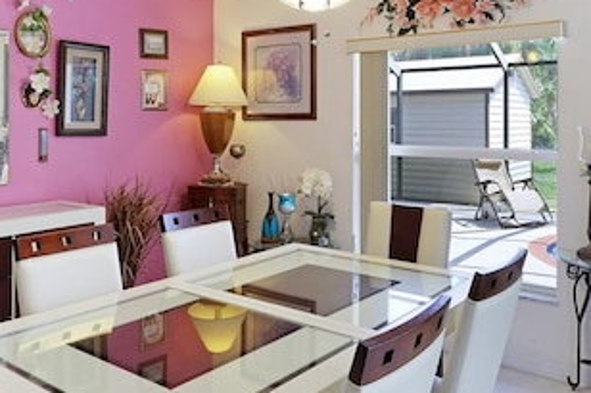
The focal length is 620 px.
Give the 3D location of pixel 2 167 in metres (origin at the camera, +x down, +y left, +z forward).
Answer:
(-0.17, 1.65, 3.43)

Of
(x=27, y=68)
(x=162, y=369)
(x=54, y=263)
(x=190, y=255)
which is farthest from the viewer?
(x=27, y=68)

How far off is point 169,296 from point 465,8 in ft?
7.69

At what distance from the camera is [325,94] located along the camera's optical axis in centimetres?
417

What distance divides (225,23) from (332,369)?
135 inches

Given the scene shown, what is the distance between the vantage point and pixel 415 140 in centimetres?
413

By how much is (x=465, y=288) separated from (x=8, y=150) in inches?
101

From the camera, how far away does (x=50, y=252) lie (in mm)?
2330

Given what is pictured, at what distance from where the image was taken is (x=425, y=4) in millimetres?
3591

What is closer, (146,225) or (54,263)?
(54,263)

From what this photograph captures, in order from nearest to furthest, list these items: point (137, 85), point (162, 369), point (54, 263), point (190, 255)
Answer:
point (162, 369) < point (54, 263) < point (190, 255) < point (137, 85)

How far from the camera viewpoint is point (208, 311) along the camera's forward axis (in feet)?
7.00

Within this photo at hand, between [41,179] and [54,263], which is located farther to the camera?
[41,179]

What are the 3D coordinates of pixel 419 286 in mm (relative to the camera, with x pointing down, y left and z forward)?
(336, -472, 2462)

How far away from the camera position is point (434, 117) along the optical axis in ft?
13.2

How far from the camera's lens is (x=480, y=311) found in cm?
182

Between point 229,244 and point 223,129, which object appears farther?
point 223,129

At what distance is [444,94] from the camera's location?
3.97 metres

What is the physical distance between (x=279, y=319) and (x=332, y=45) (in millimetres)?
2487

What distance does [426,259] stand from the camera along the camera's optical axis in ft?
9.85

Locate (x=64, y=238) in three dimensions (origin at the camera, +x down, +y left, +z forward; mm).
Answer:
(158, 901, 2410)

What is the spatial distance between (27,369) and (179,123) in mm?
3017

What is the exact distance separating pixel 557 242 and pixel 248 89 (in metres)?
2.30
